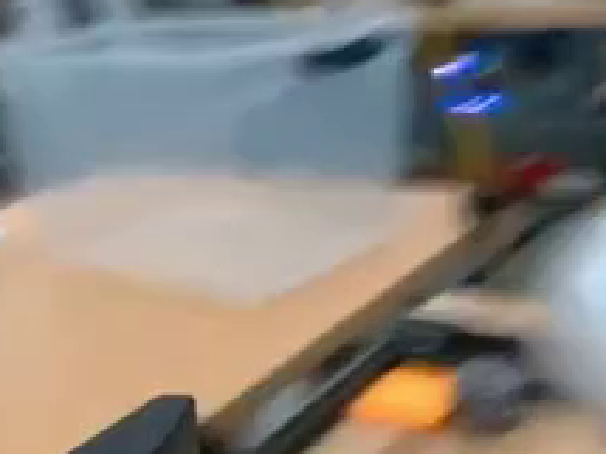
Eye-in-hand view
When you look at this picture and think about how far things are from the camera, which would you say is nearer, the spot at <136, 438> or the spot at <353, 243>?
(1) the spot at <136, 438>
(2) the spot at <353, 243>
(1) the spot at <136, 438>
The spot at <514, 438> nearer to the lens than the spot at <235, 229>?
(1) Yes
(2) No
(1) Yes
What's the depth to the spot at <379, 263>?
(1) 915.8 centimetres
(2) 215.9 centimetres
(3) 444.6 centimetres
(4) 104.8 centimetres
(4) 104.8 centimetres
Which is at a greater distance from the camera, the spot at <97, 418> or the spot at <342, 26>?
(1) the spot at <342, 26>
(2) the spot at <97, 418>
(1) the spot at <342, 26>
Estimate the true distance between the spot at <136, 438> and the spot at <379, 263>.
(1) 136.2 centimetres
(2) 96.1 centimetres
(2) 96.1 centimetres
